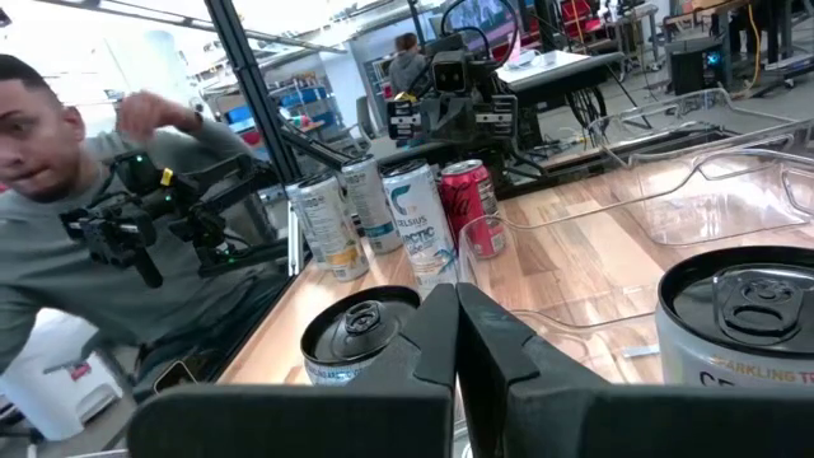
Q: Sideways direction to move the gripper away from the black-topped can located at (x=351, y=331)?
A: Right.
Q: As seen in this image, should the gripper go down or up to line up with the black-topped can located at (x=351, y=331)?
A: Down.
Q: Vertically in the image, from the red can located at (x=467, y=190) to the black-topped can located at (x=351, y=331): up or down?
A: Down.
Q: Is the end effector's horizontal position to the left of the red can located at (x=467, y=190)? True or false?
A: True.
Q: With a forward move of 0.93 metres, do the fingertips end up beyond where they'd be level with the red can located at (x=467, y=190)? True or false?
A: True.
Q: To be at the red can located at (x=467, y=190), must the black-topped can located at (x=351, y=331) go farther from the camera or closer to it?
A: Farther.
